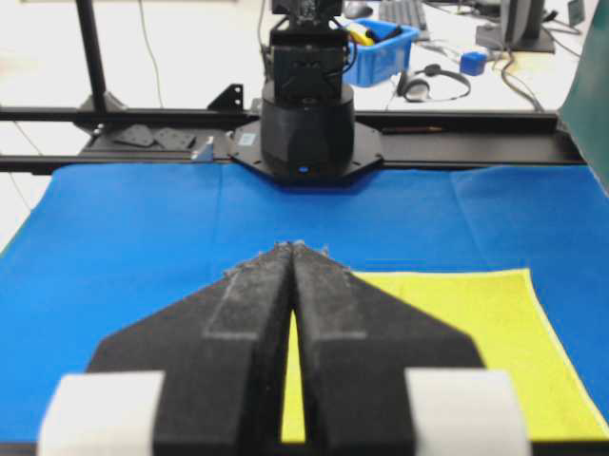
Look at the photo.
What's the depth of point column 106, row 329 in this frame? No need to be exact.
89 mm.
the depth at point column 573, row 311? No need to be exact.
606 mm.
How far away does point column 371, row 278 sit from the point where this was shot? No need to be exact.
122 mm.
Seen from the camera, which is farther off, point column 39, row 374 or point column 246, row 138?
Point column 246, row 138.
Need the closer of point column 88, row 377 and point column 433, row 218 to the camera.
Point column 88, row 377.
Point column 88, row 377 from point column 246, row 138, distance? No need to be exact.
871 mm.
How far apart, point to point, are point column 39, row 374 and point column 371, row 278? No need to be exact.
65 mm.
